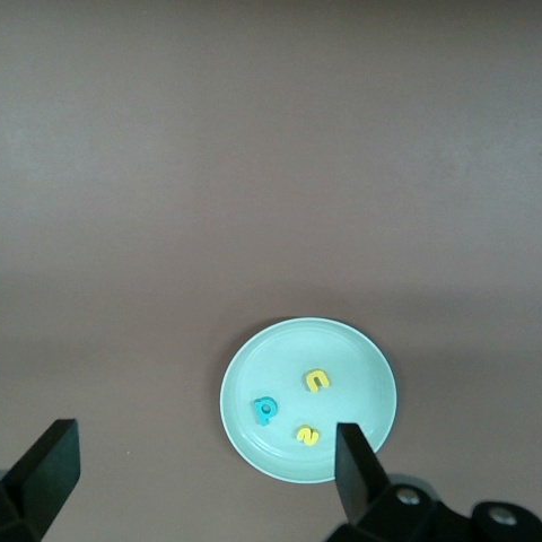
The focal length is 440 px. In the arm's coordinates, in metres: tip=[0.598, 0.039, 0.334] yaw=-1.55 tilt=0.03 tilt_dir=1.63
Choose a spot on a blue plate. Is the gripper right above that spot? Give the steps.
Blue plate: pixel (268, 403)
Spot straight below the gripper: (235, 290)
Gap right in the image ≈ 0.036 m
Gap up in the image ≈ -0.132 m
Image right, in the arm's axes = (cos(yaw), sin(yaw)) = (cos(-1.55), sin(-1.55)) = (0.021, -1.000)
Image up, in the arm's axes = (-sin(yaw), cos(yaw)) = (1.000, 0.021)
Move = gap right · image right + gap up · image up = 0.036 · (0.021, -1.000) + (-0.132) · (1.000, 0.021) = (-0.131, -0.039) m
Goal = tip + move = (0.598, 0.039) + (-0.131, -0.039) = (0.467, 0.000) m
Length of the move = √((-0.131)² + (-0.039)²) = 0.137 m
Lined up (within 0.02 m)? 0.137 ≥ 0.02, so no
